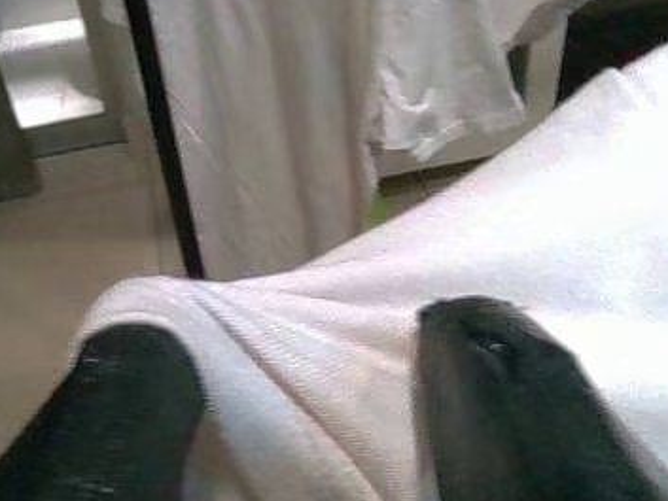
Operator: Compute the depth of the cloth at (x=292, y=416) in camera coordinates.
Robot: 103 mm or so.
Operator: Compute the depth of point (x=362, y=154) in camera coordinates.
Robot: 711 mm or so.
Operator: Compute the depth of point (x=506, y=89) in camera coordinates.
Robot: 683 mm or so.
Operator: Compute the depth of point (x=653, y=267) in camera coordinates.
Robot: 119 mm or so.
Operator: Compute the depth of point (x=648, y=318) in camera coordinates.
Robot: 115 mm or so.
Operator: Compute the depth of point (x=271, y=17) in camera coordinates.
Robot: 714 mm or so.
